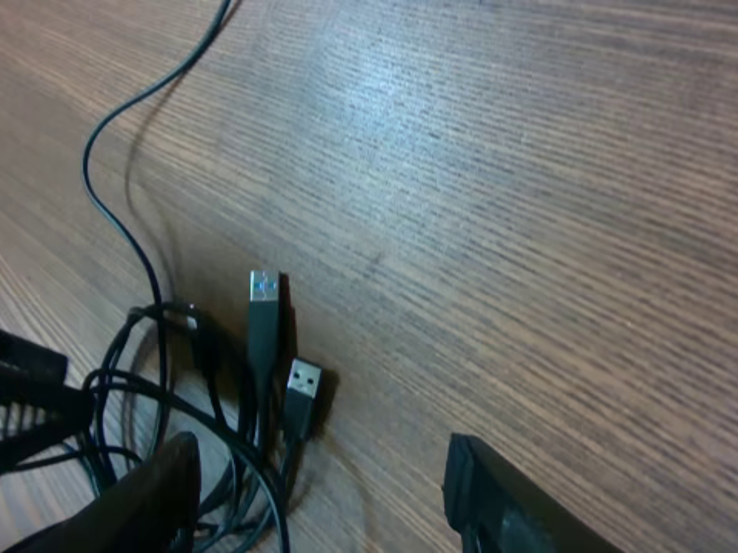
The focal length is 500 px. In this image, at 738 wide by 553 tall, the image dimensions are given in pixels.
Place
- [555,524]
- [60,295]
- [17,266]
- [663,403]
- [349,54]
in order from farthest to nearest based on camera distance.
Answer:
[17,266]
[60,295]
[349,54]
[663,403]
[555,524]

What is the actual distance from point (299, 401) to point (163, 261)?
109 millimetres

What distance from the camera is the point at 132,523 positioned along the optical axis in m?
0.061

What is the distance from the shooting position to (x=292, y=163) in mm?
208

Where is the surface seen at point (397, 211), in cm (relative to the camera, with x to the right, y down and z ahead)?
(1.0, -2.4, 18.3)

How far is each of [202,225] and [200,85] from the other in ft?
0.232

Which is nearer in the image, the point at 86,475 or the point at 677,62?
the point at 677,62

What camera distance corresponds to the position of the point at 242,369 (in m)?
0.209

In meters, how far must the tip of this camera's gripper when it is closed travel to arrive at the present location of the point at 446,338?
0.084

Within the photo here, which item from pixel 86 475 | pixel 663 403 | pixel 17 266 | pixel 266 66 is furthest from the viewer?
pixel 17 266

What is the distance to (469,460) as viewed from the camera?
0.086 m

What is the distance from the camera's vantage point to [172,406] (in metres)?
0.215

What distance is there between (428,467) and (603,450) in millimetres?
55

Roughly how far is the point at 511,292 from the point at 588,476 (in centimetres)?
5.7

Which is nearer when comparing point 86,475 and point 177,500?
point 177,500

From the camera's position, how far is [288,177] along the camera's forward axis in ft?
0.683

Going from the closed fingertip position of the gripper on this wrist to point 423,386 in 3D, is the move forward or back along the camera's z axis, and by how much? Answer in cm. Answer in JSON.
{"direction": "forward", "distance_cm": 7.9}

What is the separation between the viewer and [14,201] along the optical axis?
32.7cm

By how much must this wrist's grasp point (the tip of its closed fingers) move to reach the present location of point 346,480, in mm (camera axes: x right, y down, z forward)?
(-1, 41, 91)

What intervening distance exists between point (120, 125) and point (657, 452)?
0.941ft

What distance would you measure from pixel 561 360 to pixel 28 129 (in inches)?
14.21

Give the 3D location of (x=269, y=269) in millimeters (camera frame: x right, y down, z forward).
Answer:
(-42, -3, 210)

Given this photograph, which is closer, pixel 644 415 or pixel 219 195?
pixel 644 415

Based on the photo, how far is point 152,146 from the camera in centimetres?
25.4

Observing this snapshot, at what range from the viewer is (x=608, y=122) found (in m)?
0.151

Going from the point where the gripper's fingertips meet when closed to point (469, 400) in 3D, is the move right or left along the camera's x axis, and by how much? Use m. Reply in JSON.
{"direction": "right", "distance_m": 0.040}

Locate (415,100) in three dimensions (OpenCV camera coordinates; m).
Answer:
(0.017, -0.064, 0.182)
